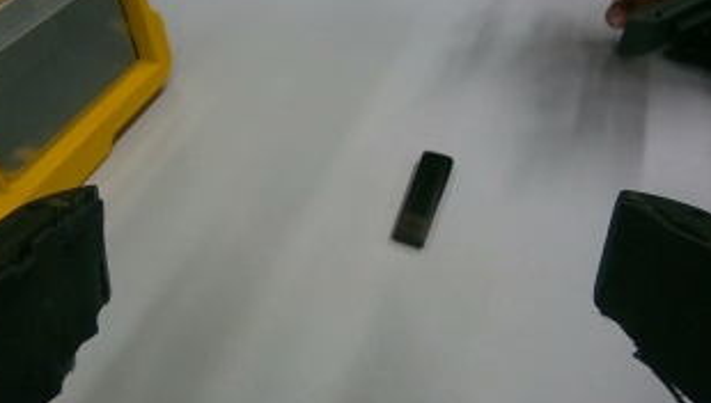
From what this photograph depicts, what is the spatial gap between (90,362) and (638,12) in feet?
0.975

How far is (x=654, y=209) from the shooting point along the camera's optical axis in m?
0.083

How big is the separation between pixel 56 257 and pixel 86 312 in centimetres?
1.2

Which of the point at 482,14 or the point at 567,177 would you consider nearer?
the point at 567,177

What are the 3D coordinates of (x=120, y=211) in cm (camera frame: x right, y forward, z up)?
(-12.9, 26.1, -0.6)

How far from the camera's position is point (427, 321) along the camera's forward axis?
0.769 feet

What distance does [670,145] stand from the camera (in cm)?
31.7

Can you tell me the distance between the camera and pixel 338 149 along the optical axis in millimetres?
299

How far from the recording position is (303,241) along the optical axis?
0.842 feet

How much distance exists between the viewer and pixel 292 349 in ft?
0.724

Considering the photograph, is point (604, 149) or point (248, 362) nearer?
point (248, 362)

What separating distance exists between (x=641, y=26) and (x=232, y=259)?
0.223 meters

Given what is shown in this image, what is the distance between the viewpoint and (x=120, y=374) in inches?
8.14

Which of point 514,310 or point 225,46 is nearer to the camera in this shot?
point 514,310

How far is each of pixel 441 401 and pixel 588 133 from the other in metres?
0.197

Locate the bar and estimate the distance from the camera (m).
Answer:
(420,198), 0.269 m

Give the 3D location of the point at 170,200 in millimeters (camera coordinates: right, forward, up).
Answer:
(-103, 268, 1)

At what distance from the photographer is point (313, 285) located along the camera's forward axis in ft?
0.792
